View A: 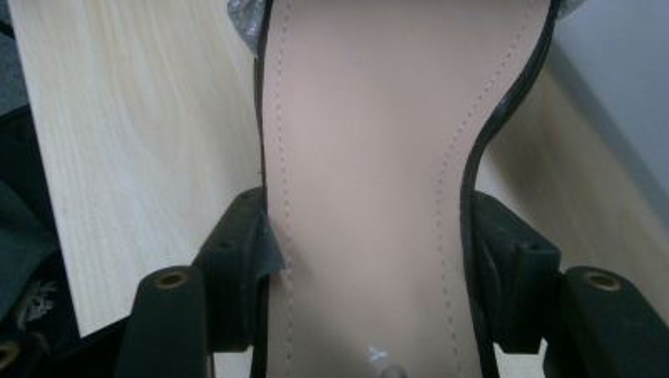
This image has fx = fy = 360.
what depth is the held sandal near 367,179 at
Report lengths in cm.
9.1 centimetres.
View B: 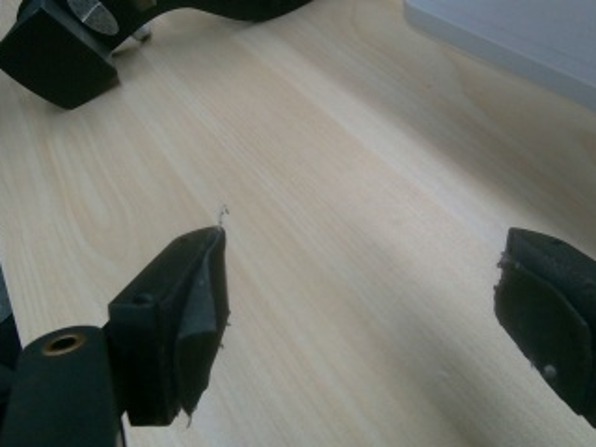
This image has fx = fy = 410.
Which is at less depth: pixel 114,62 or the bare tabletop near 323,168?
The bare tabletop near 323,168.
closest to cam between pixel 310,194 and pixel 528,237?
Pixel 528,237.
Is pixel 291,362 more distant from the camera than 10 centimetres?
Yes.
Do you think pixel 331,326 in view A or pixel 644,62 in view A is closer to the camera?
Pixel 331,326 in view A.
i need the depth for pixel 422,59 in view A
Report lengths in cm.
9.8 centimetres.
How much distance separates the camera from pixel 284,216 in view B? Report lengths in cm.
18.9 centimetres.
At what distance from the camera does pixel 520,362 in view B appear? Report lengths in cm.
13.2 centimetres.
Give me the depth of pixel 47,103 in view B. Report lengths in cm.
29.6 centimetres.
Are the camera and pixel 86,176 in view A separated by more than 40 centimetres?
No.
